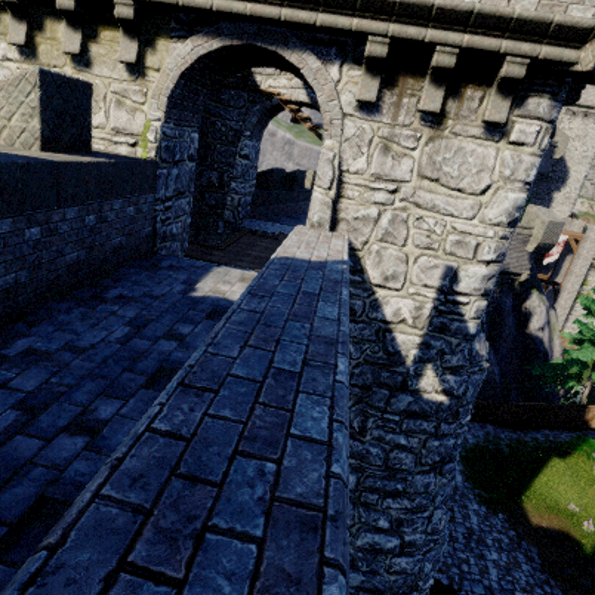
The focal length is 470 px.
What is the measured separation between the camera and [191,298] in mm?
7041

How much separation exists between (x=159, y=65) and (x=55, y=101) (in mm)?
2509

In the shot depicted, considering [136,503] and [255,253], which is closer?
[136,503]

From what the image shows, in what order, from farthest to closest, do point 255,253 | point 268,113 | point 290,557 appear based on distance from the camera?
point 268,113 → point 255,253 → point 290,557

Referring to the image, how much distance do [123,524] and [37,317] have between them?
467cm

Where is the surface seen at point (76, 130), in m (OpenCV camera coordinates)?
(-3.26, -2.38, 7.00)

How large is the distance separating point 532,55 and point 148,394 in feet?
23.4

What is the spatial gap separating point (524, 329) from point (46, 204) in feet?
101

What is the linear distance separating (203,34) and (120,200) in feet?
9.99

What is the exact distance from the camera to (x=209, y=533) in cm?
149

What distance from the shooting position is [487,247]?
341 inches

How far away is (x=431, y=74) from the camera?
7.93 metres

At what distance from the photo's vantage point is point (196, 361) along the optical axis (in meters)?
2.71

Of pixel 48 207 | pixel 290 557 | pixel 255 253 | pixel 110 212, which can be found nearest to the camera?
pixel 290 557

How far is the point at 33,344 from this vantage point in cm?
467

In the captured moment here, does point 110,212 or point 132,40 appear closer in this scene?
point 110,212

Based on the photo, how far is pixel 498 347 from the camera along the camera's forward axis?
29621 millimetres

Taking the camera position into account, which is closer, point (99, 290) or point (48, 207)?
point (48, 207)

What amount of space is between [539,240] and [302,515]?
29.4 m

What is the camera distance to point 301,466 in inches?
76.9

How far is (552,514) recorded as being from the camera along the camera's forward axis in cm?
2002

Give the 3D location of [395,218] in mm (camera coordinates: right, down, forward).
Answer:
(1657, -1301, 8664)

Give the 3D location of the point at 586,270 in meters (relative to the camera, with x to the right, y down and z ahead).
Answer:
(24.89, -1.94, 44.33)
